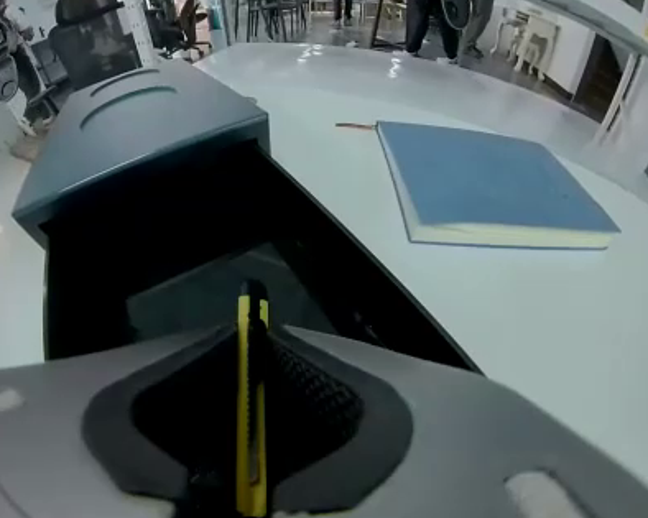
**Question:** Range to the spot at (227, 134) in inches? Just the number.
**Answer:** 4.5

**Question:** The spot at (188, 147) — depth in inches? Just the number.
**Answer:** 4.2

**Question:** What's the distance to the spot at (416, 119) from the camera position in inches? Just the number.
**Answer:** 10.3

